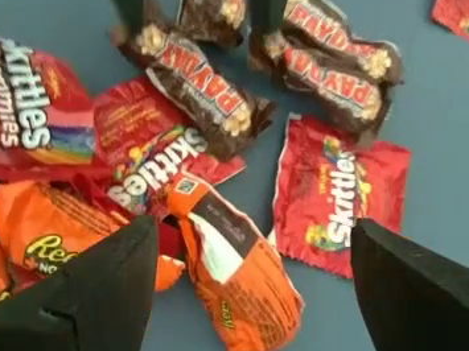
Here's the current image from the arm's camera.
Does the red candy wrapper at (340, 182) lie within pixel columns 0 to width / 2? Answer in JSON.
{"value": "no"}
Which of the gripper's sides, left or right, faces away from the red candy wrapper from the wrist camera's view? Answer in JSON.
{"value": "left"}
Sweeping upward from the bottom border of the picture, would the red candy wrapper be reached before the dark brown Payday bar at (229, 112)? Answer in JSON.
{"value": "yes"}
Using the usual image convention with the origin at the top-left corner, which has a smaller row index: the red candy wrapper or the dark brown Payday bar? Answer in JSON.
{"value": "the dark brown Payday bar"}
